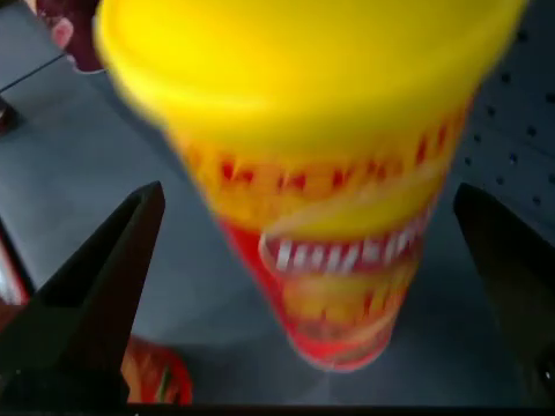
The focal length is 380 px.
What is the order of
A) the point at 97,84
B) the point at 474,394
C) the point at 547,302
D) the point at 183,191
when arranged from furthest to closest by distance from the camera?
the point at 97,84 → the point at 183,191 → the point at 474,394 → the point at 547,302

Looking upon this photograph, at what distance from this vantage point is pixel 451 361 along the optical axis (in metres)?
0.208

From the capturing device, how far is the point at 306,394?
0.687ft

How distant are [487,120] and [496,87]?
0.073ft

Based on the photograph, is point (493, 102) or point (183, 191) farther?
point (183, 191)

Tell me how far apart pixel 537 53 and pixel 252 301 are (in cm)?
21.2

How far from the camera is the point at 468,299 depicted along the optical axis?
0.224 m

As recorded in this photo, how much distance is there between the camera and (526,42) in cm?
19.4

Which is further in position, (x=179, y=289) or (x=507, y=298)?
(x=179, y=289)

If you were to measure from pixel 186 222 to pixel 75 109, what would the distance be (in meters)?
0.202

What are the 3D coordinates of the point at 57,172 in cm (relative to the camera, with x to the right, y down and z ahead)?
(-19.9, -3.2, 34.1)

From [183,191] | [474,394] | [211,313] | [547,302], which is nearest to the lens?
[547,302]

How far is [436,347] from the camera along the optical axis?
0.697 ft

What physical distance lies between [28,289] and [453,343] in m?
0.295

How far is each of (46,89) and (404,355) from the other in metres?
0.435

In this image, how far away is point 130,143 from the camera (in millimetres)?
347

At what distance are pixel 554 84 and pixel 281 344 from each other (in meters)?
0.206

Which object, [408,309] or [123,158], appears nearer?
[408,309]

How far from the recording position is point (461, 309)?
22.1 cm

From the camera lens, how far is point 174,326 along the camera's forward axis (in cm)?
24.7

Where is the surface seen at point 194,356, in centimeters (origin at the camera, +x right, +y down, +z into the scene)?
(-5.1, 9.2, 23.4)

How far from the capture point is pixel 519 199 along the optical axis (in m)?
0.245

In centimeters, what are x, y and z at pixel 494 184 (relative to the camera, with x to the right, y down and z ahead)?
(14.6, -1.6, 25.4)
